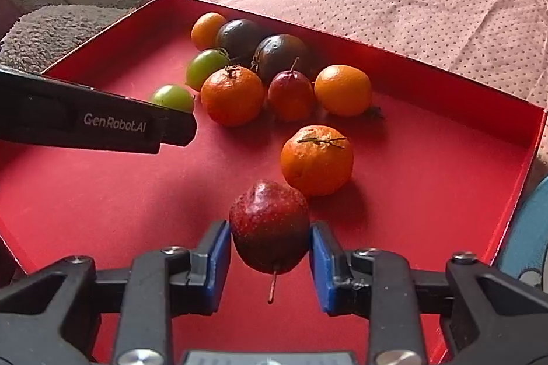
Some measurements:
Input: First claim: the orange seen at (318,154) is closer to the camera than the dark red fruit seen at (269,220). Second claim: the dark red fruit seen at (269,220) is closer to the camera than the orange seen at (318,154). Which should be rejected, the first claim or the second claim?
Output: The first claim
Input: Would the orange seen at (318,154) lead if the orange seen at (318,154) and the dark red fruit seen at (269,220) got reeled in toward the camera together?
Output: No
